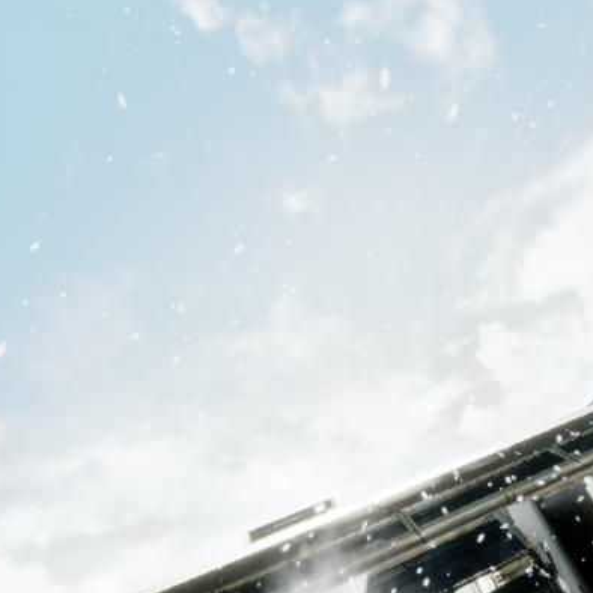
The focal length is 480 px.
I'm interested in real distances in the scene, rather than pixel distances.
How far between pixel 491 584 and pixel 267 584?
24.8 feet

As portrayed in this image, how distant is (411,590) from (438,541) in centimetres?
815

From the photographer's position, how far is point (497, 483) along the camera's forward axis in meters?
12.7

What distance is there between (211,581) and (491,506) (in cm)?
569

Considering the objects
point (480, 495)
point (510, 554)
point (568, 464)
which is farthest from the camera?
point (510, 554)

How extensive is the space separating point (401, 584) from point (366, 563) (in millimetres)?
7501

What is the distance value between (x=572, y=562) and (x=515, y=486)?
5.36 feet

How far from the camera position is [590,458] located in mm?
8464

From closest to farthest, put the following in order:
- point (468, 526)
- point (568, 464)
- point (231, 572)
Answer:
point (468, 526) < point (568, 464) < point (231, 572)

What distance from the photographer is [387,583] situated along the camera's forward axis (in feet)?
42.6

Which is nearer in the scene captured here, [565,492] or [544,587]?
[565,492]

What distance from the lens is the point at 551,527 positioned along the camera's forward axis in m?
7.24

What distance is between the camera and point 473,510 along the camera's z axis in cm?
797

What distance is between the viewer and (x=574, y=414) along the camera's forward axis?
11.8 meters

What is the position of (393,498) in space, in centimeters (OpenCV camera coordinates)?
(223, 468, 1026)

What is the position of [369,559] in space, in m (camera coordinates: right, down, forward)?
(1.25, 4.50, 7.55)

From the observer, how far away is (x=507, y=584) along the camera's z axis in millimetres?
13645

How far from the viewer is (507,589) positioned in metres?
13.7

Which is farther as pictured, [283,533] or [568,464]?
[283,533]

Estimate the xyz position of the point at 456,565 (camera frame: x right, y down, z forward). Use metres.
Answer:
(5.22, 8.82, 14.07)

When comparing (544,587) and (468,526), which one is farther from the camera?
(544,587)

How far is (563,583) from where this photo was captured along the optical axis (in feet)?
20.9

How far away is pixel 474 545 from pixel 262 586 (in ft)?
22.2
